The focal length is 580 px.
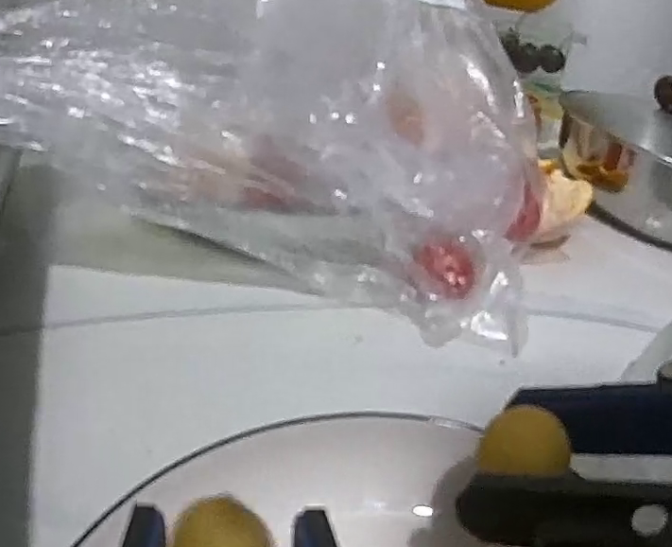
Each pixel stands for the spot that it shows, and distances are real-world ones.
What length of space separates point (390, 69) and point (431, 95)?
0.99 inches

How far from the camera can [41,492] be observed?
0.166m

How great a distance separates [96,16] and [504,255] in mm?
243

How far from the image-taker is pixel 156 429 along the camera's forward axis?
0.644 feet

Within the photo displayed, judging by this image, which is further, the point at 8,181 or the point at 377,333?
the point at 377,333

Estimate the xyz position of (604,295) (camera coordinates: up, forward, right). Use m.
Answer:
(-0.006, 0.306, 0.154)

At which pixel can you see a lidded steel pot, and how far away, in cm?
(657, 168), 34.0 cm

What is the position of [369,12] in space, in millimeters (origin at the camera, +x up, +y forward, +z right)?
(107, 221, 17)

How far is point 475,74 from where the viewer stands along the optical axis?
277 mm

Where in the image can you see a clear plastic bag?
(228, 84)

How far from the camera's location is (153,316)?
0.253 meters

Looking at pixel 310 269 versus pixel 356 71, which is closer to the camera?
pixel 356 71

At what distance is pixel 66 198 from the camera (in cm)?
35.4

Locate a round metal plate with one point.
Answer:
(191,490)

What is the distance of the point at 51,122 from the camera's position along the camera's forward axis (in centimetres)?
22.3

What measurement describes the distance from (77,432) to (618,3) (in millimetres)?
776

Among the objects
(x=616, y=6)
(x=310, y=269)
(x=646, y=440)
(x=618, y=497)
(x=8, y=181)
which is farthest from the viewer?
(x=616, y=6)

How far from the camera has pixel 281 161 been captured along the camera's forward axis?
0.848ft

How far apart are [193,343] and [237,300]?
35 millimetres

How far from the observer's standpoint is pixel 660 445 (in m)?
0.127
